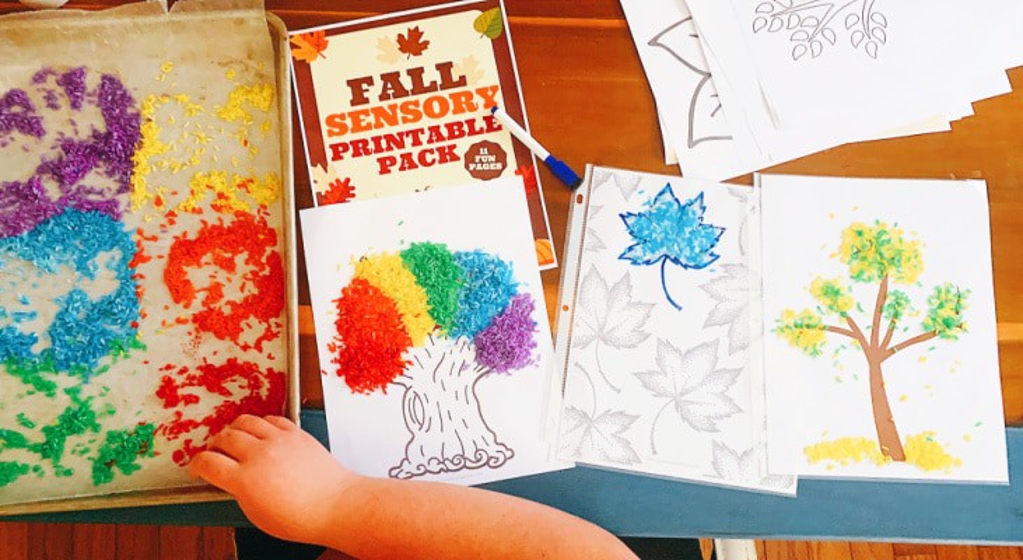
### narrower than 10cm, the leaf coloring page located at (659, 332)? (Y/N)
N

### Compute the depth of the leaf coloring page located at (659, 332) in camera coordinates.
93.8cm

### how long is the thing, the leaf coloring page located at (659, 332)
28.0cm

